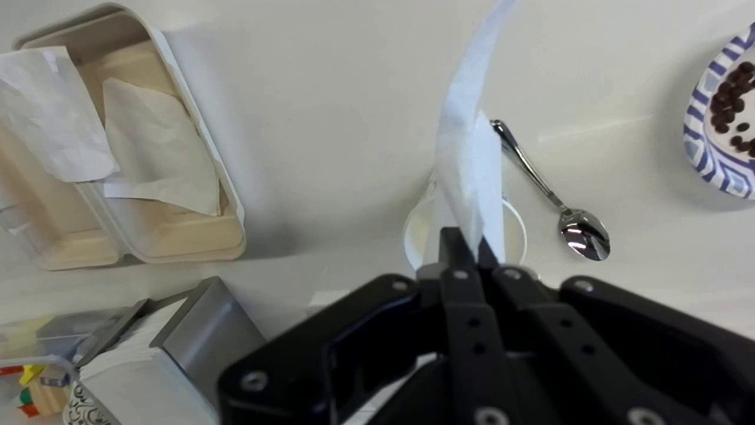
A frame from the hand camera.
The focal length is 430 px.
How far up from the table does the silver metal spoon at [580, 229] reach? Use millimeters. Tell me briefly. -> It stands 24 millimetres high.
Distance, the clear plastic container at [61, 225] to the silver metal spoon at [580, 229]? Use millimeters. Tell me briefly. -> It comes to 586 millimetres.
